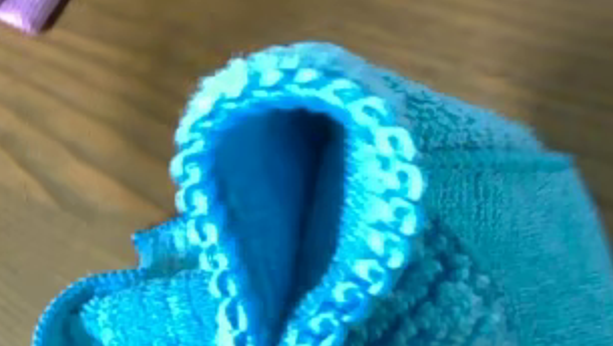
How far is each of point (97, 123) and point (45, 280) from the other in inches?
2.50

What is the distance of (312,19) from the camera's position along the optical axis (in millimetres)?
230

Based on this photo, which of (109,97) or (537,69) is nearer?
(537,69)

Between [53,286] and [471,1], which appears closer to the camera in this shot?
[471,1]

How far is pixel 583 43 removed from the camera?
0.194 meters

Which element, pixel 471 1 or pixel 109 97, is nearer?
pixel 471 1

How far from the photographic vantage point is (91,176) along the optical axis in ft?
0.812

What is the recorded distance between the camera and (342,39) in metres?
0.223

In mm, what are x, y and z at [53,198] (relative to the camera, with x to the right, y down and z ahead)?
(-100, 10, 252)

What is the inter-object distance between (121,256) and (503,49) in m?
0.147

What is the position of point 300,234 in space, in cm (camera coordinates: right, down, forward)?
(-0.1, 0.9, 9.5)

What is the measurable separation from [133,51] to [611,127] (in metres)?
0.172

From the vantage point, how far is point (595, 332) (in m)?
0.148

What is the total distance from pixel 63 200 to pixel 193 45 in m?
0.079

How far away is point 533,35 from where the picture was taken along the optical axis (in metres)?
0.200

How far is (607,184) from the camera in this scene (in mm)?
182

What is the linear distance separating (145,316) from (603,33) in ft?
0.528

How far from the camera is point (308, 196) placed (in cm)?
9.6

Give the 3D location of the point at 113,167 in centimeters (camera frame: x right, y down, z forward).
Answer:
(-7.4, -0.2, 24.5)

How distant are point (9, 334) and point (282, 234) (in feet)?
0.638

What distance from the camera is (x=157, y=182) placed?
23.6 centimetres
